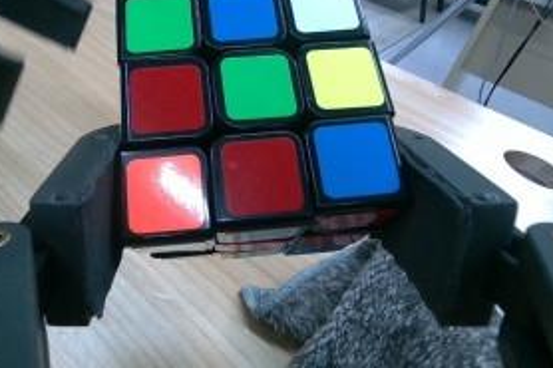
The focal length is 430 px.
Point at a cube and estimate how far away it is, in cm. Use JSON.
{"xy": [257, 104], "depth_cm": 8.0}
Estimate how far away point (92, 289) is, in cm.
7.1
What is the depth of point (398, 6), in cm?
316.8
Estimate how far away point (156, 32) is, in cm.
8.6
